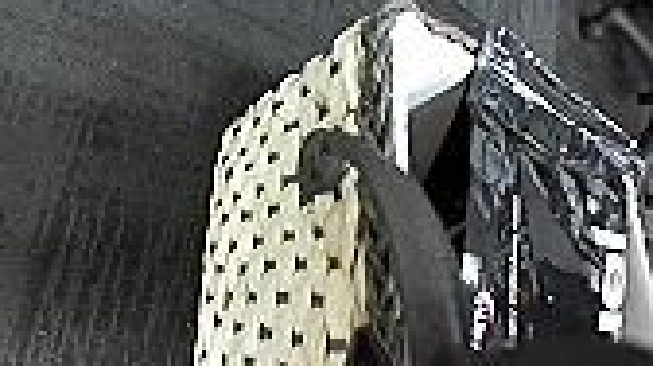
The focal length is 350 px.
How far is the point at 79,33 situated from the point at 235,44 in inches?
5.93

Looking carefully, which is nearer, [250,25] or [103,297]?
[103,297]

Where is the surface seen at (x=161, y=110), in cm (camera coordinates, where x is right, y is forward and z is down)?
(-16.5, 35.6, -8.4)

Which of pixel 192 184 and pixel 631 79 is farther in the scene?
pixel 631 79

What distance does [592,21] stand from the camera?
3.304ft

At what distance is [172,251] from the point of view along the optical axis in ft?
1.166

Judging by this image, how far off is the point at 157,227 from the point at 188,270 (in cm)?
5.5

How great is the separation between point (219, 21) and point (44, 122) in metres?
0.206

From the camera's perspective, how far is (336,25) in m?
0.485

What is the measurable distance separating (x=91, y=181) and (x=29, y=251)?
75 millimetres

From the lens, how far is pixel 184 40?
0.373 meters

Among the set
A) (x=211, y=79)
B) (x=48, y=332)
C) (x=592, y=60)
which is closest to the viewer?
(x=48, y=332)

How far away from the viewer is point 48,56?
306 mm

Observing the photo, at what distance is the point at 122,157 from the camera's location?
334 mm

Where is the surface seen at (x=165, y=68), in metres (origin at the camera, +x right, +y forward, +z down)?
(-0.163, 0.361, -0.130)

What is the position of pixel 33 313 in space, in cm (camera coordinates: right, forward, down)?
(-24.4, 29.2, 10.2)

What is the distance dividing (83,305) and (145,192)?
114mm

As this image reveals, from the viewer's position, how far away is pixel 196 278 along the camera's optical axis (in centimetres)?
36.6

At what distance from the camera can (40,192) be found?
0.298 m

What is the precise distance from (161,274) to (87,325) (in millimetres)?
73

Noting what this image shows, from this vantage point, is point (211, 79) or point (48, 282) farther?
point (211, 79)

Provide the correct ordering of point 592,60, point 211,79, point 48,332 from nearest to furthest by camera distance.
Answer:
point 48,332, point 211,79, point 592,60

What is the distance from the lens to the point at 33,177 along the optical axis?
296 millimetres
